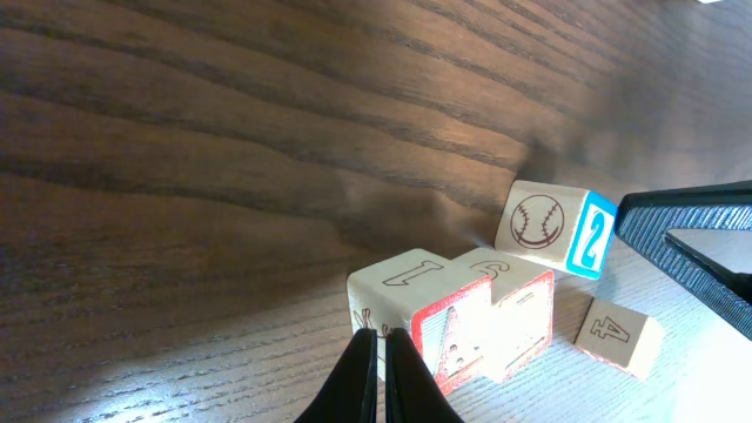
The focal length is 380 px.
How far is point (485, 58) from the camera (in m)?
0.13
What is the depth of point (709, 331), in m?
0.41
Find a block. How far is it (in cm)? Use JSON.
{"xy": [555, 233], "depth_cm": 13.6}
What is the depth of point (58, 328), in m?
0.07
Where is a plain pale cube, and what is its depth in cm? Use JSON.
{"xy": [518, 341], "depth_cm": 12.0}
